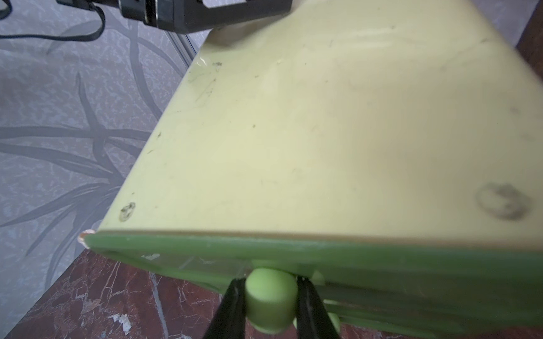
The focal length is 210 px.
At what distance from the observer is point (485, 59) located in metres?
0.070

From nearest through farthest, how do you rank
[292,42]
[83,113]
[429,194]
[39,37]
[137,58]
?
[429,194] → [292,42] → [39,37] → [83,113] → [137,58]

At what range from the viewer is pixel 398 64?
0.084 meters

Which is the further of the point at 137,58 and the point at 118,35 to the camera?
the point at 137,58

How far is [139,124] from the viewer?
1.743 ft

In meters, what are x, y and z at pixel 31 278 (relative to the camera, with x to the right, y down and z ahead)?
(-0.499, 0.211, 0.433)

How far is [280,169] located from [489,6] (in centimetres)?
35.8

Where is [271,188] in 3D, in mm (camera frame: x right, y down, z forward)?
(0, 7, 82)

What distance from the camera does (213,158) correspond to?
9.9cm

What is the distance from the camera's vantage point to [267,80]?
0.372 ft

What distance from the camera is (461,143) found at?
0.215ft

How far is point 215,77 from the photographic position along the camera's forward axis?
0.450ft

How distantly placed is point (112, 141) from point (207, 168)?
0.532m

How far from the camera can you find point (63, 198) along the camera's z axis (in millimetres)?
447

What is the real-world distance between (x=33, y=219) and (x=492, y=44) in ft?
2.192

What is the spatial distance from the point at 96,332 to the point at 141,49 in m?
0.534

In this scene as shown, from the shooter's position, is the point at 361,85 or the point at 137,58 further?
the point at 137,58

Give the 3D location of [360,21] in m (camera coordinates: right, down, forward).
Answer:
(0.047, -0.073, 0.110)

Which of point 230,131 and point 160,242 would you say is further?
point 230,131

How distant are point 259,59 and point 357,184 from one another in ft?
0.314

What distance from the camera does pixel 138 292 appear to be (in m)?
0.333

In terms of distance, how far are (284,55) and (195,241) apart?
0.102 meters

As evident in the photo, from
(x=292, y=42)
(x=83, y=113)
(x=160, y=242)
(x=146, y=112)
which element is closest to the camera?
(x=160, y=242)
